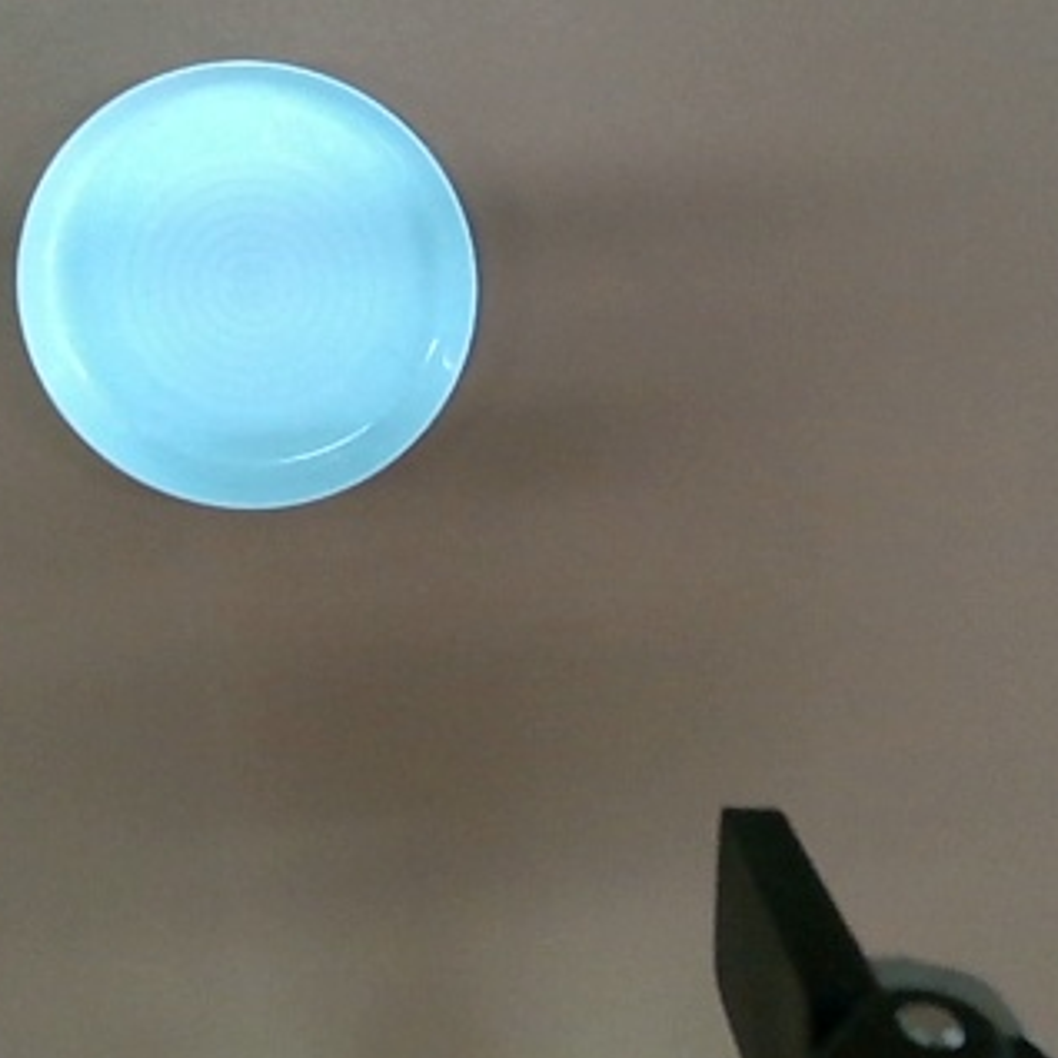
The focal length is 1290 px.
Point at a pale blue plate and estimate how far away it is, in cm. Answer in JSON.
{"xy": [247, 284], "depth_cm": 54.0}
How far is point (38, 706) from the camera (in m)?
0.587
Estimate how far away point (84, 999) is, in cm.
63.1
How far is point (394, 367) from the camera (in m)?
0.551
